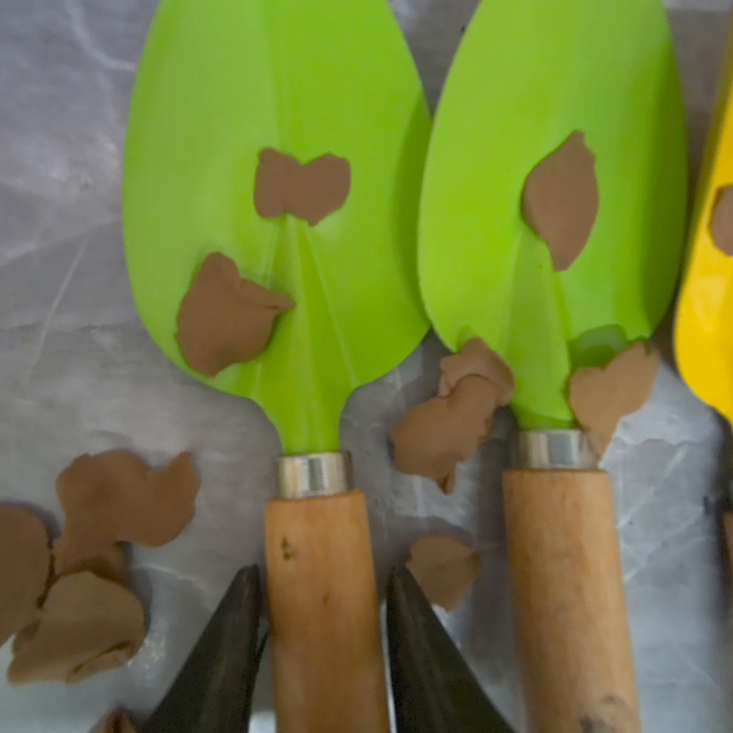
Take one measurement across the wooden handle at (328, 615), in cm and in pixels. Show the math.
Real size ≈ 2.1 cm
Opposite edges: (271, 620), (378, 611)
Size in the image = √((378 − 271)² + (620 − 611)²) = 107 px
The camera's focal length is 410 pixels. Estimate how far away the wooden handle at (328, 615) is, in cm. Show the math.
Depth = focal length × real size ÷ size in the image = 410 × 2.1 ÷ 107 = 8.0 cm
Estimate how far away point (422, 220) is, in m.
0.090
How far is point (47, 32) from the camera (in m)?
0.094
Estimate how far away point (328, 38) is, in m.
0.089
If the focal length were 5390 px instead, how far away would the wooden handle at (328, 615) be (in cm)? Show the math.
Depth = focal length × real size ÷ size in the image = 5390 × 2.1 ÷ 107 = 105.8 cm
